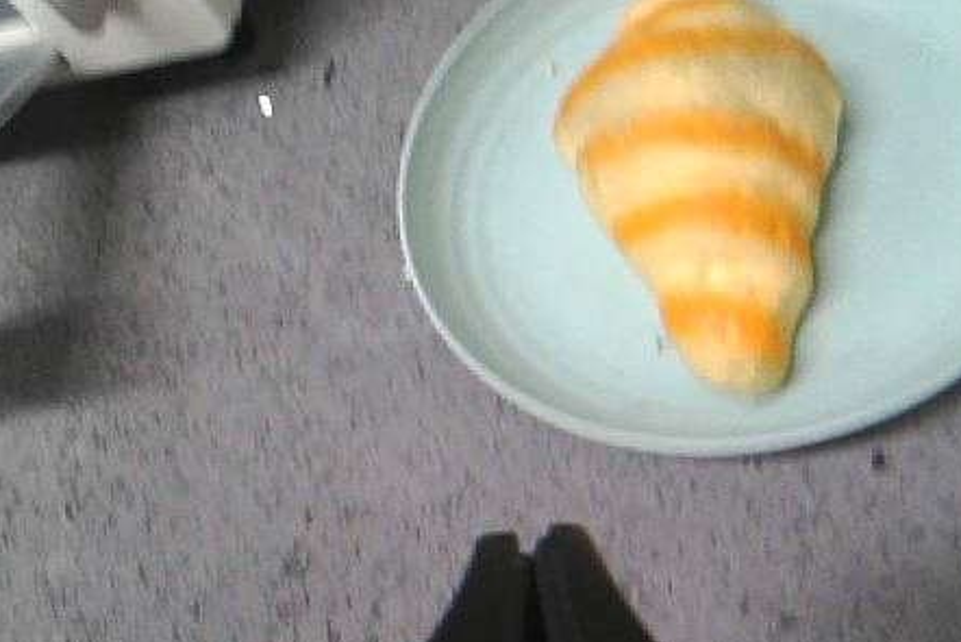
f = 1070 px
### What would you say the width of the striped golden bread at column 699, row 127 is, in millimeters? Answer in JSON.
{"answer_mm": 74}

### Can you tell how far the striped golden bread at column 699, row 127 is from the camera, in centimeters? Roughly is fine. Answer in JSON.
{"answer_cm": 29}

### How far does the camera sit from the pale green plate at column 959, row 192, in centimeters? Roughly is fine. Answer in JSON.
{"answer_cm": 31}

